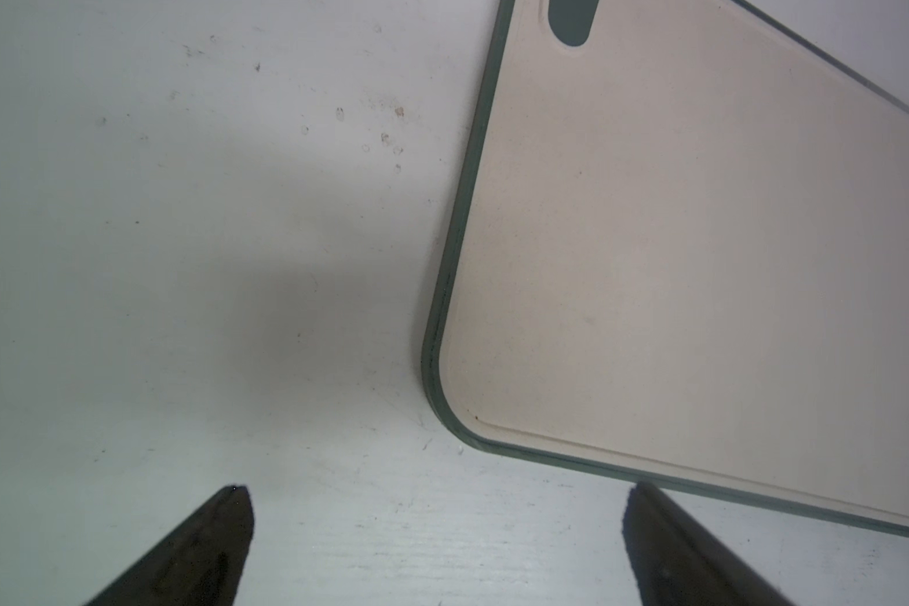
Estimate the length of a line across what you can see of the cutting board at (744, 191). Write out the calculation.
True size ~ 28.8 cm
Opposite edges: (685, 489), (778, 23)
Size in the image = sqrt((778 - 685)**2 + (489 - 23)**2) = 475 px
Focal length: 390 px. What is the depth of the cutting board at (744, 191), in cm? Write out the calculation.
Depth = focal length * true size / size in the image = 390 * 28.8 / 475 = 23.6 cm
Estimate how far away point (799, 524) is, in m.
0.222
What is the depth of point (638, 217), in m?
0.209
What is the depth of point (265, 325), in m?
0.156
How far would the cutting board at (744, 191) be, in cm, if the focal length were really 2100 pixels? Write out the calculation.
Depth = focal length * true size / size in the image = 2100 * 28.8 / 475 = 127.3 cm
